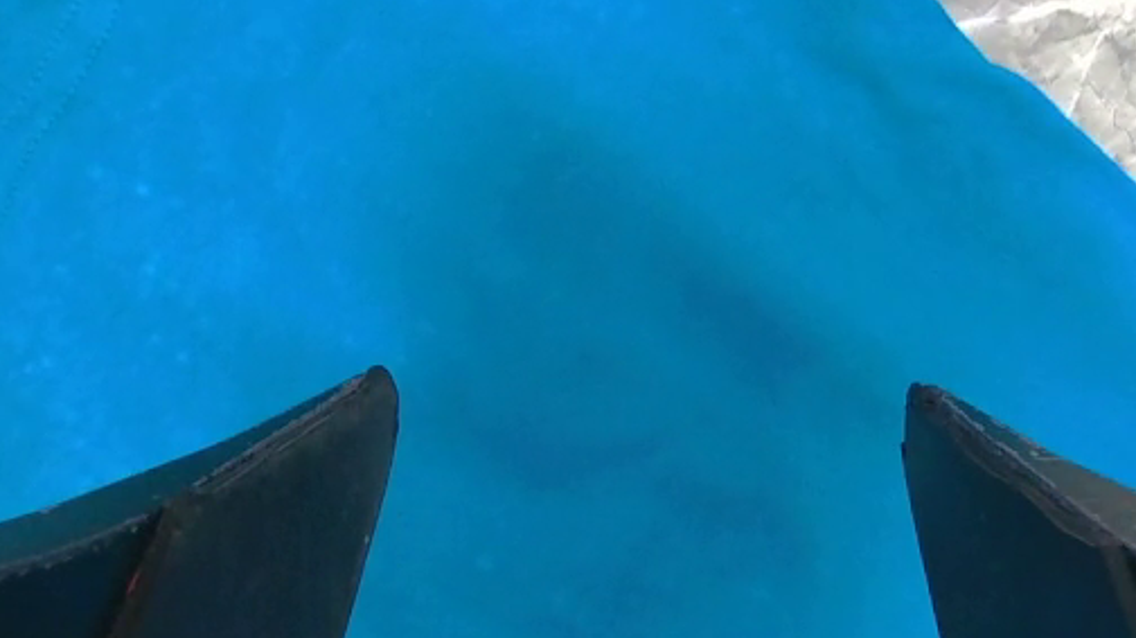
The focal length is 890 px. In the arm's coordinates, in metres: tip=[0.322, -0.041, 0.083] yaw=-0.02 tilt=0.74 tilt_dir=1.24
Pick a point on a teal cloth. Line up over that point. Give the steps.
Teal cloth: pixel (467, 68)
Where the gripper would land: (583, 315)
Gap right in the picture: about -0.026 m
Gap up in the picture: about 0.058 m
Picture right, in the arm's axes = (cos(yaw), sin(yaw)) = (cos(-0.02), sin(-0.02)) = (1.000, -0.020)
Picture up, in the arm's axes = (-sin(yaw), cos(yaw)) = (0.020, 1.000)
Move = gap right * picture right + gap up * picture up = -0.026 * (1.000, -0.020) + 0.058 * (0.020, 1.000) = (-0.025, 0.059) m
New position = tip + move = (0.322, -0.041) + (-0.025, 0.059) = (0.297, 0.018) m
Length of the move = sqrt((-0.025)^2 + 0.059^2) = 0.064 m
Lined up before moving (within 0.02 m)? 0.064 >= 0.02, so no
